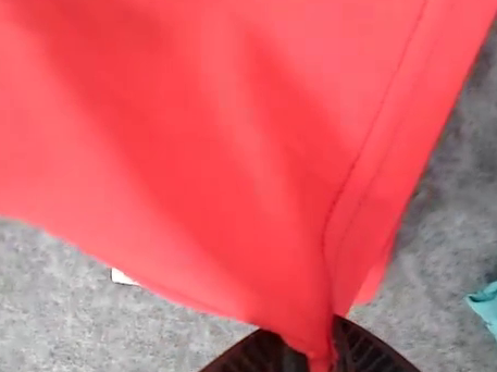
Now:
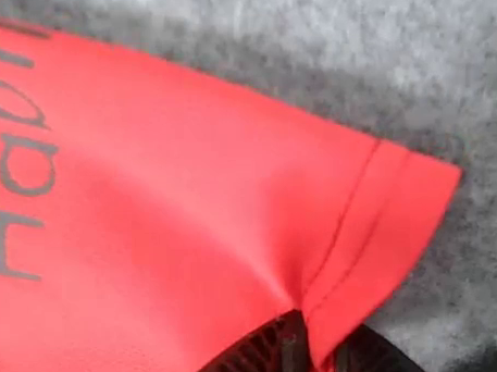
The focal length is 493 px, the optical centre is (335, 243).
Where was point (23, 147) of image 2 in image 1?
out of view
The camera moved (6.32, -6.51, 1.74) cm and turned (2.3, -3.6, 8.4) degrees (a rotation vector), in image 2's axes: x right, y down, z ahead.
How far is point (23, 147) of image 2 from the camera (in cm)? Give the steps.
Match in image 1: out of view, so can't triangulate
Estimated depth ≈ 11.0 cm
